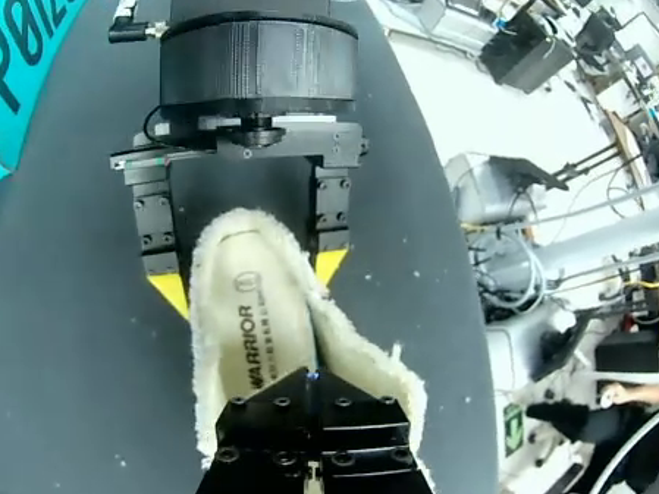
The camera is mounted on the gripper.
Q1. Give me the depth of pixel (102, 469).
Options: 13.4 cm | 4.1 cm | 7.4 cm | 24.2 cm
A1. 13.4 cm

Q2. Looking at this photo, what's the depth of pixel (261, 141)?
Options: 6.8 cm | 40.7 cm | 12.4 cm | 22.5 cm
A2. 12.4 cm

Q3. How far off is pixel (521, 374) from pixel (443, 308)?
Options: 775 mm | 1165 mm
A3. 775 mm

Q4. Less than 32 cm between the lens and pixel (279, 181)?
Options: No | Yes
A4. Yes

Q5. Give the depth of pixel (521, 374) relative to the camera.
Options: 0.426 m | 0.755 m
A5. 0.755 m

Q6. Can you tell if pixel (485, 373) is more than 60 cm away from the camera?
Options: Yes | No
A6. No

